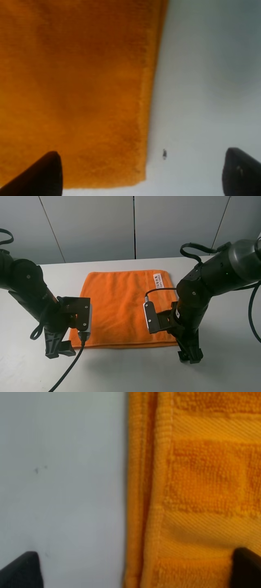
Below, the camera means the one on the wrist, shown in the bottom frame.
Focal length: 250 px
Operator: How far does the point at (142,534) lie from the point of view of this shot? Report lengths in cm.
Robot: It's about 11.0 cm away.
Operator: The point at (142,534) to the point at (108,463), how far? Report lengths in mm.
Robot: About 35 mm, straight-line.
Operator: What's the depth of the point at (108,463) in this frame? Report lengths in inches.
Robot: Depth: 4.1 in.
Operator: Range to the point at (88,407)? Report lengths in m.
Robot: 0.095 m from the camera.
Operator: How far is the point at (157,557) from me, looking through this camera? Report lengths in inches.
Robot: That's 4.3 in.
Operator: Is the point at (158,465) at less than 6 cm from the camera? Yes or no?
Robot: No
